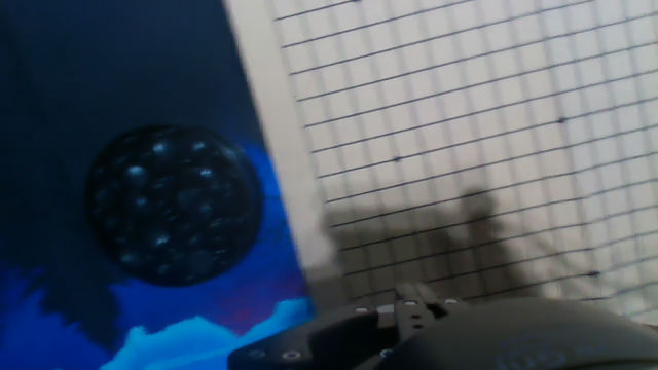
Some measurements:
Q: Find the real distance, not the image one, between point (180, 121) and point (528, 204).
A: 30.9cm
Q: Tell me the distance from the viewpoint to point (528, 204).
A: 40.5cm
Q: Estimate the camera's range to point (52, 116).
A: 40.0cm
Q: How far does point (578, 121) sit from point (276, 128)?
A: 25.7cm
Q: Estimate the camera's range to point (578, 121).
A: 39.5cm
Q: Could you estimate how far point (180, 121) is from the camera?
A: 40.0cm
Q: Estimate how far from the lens point (276, 128) is.
A: 39.9cm
